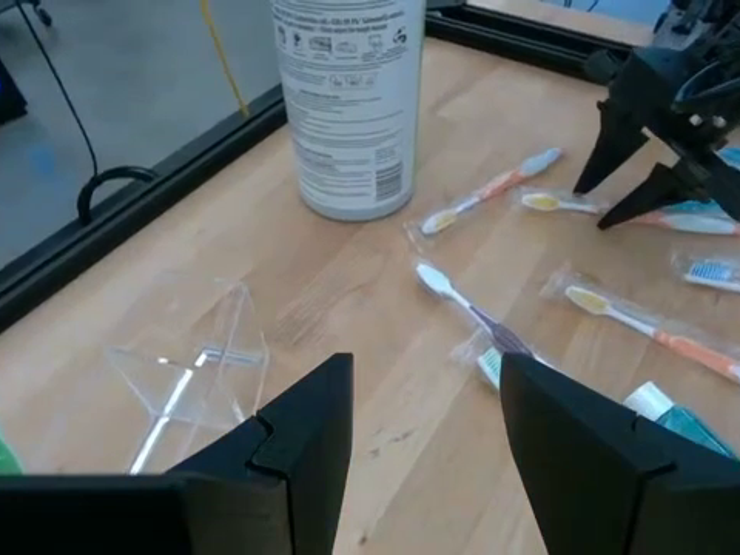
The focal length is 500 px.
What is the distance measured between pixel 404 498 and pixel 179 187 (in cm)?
33.1

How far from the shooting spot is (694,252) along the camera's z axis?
1.305 ft

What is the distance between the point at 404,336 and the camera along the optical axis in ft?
1.17

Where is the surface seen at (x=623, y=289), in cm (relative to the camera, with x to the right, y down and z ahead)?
(19.3, 0.9, 37.6)

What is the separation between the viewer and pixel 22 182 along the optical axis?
72.94 inches

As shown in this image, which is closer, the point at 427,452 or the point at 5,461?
the point at 5,461

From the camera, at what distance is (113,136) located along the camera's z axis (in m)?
2.03

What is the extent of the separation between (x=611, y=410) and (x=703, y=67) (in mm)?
347

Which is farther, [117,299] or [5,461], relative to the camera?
[117,299]

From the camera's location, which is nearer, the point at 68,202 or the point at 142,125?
the point at 68,202

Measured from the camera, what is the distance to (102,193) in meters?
1.53

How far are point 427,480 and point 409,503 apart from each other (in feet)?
0.06

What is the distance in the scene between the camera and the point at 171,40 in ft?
8.32

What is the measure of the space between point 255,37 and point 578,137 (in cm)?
243.2

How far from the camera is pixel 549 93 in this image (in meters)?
0.56

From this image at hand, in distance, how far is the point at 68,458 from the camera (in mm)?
306

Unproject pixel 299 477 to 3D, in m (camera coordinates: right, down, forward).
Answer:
(-0.009, 0.026, 0.064)
